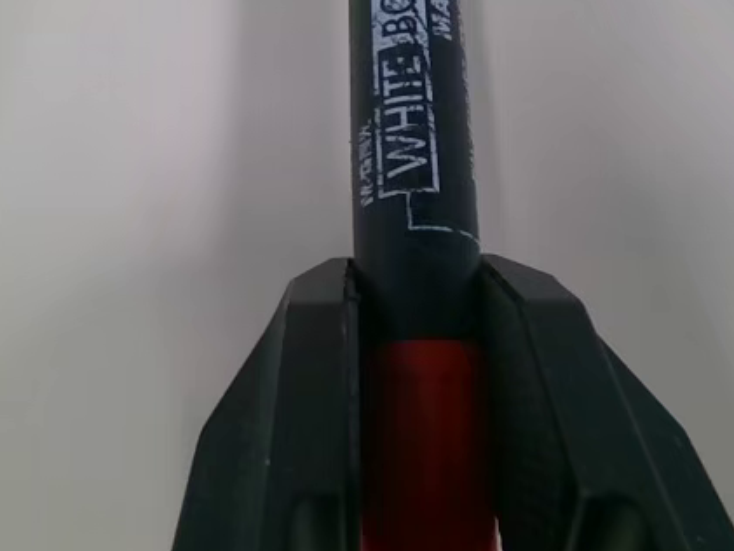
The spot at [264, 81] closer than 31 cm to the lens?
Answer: Yep.
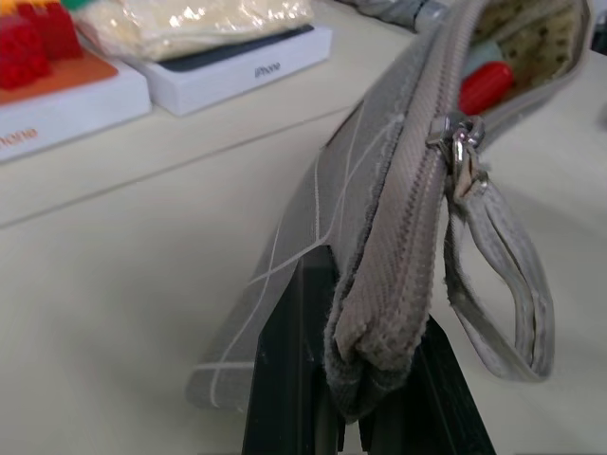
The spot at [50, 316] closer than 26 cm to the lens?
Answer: Yep.
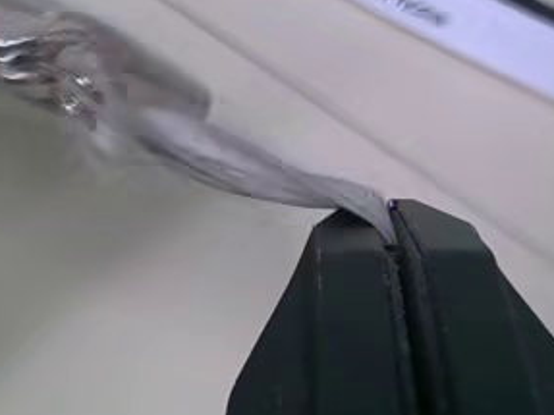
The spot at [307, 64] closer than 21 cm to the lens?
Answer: Nope.
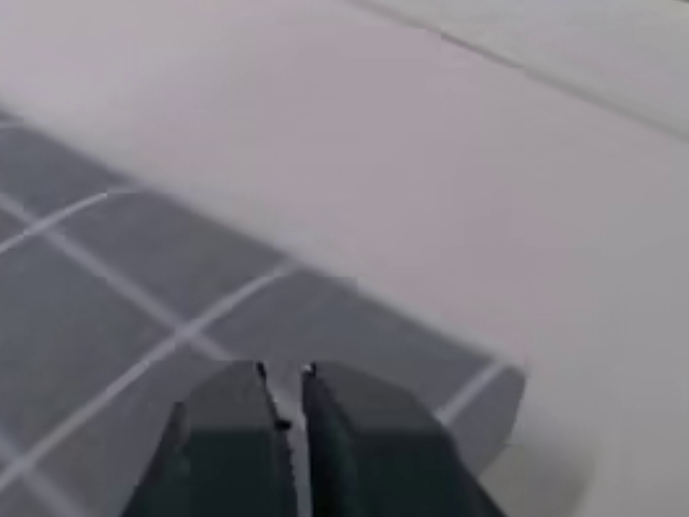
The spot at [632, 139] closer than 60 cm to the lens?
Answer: Yep.
